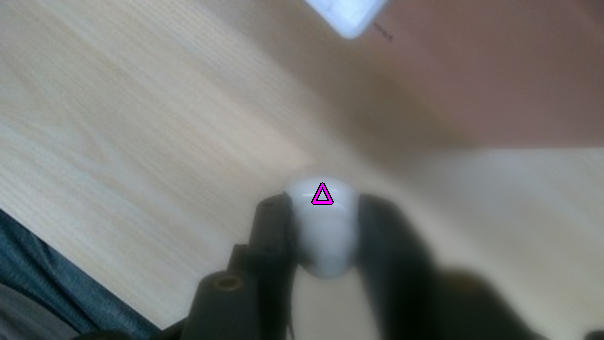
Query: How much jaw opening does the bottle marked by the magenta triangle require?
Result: ~1.8 centimetres
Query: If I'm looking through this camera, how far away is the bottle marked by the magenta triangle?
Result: ~11.2 centimetres
